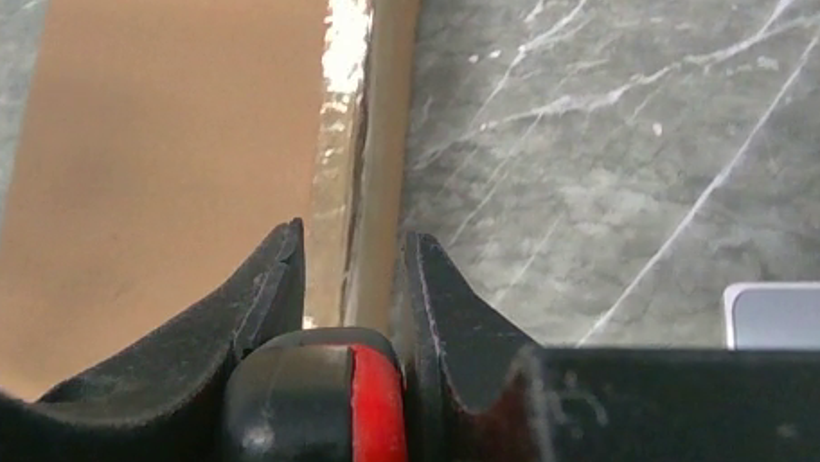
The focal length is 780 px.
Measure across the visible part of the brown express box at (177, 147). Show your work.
Physical size: about 18.9 cm
Edges: (22, 133), (401, 169)
Size in pixels = sqrt((401 - 22)^2 + (169 - 133)^2) = 381 px
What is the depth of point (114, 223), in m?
0.352
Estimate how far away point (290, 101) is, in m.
0.337
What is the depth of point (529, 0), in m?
0.384
